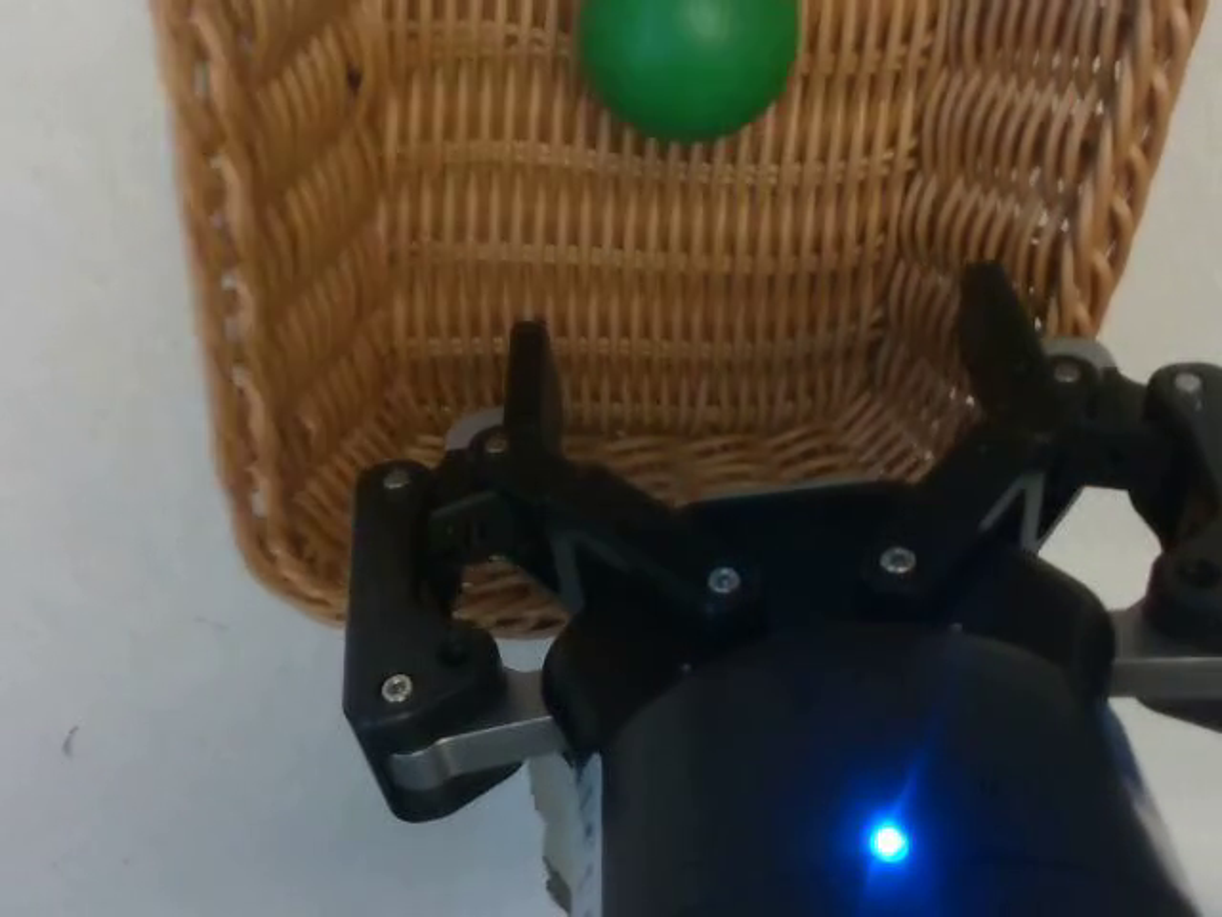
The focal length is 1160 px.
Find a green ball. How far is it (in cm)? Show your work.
Pixel: (684, 67)
Edge pixels: (583, 70), (791, 70)
Span in pixels = 791 − 583 = 208 px
Real span ≈ 4.3 cm
Depth = focal length × real span / span in pixels = 1160 × 4.3 / 208 = 24.0 cm
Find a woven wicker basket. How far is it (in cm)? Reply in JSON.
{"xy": [409, 180], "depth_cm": 27.2}
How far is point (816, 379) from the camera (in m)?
0.313
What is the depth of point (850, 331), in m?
0.304
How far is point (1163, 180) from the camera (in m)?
0.299
